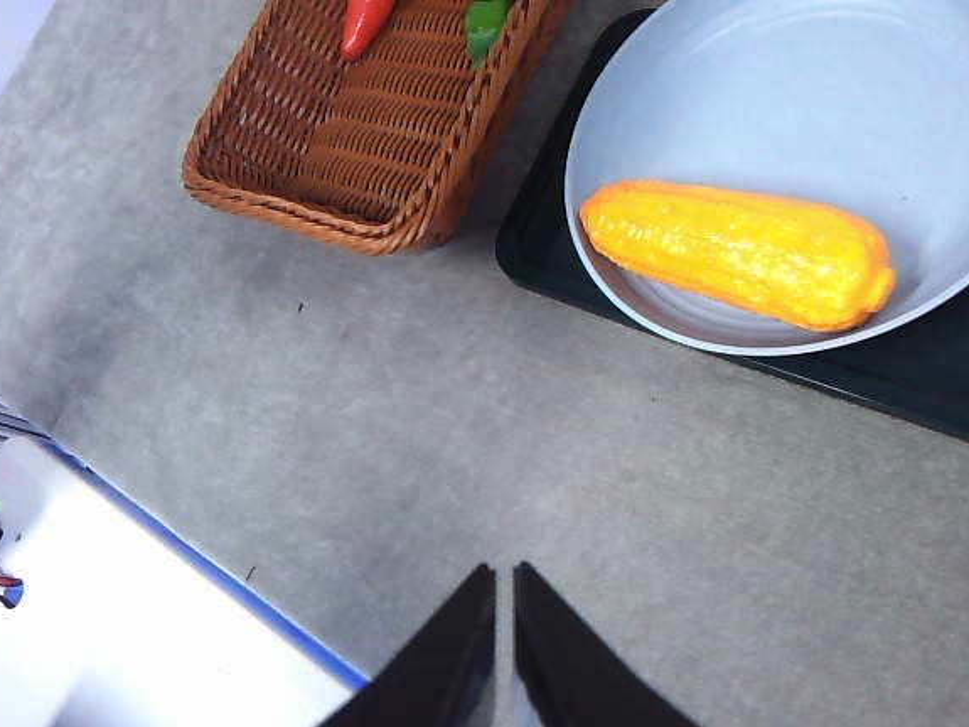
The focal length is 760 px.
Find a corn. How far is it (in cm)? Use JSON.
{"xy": [799, 262], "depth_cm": 28.7}
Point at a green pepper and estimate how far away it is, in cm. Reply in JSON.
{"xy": [477, 26], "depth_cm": 40.8}
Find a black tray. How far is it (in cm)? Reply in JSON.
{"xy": [946, 371], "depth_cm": 29.2}
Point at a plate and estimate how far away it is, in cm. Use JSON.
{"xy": [875, 108], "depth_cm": 33.5}
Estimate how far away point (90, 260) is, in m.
0.569
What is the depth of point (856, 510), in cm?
29.4
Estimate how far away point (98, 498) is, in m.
0.478
